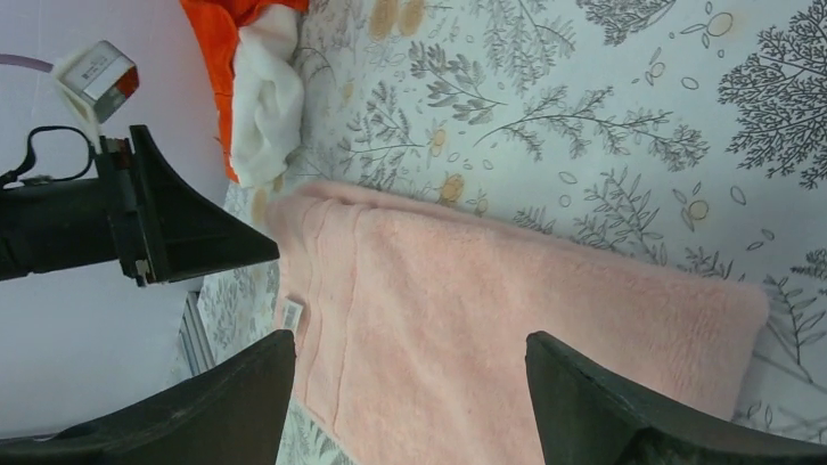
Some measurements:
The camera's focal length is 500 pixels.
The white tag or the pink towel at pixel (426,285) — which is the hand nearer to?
pink towel

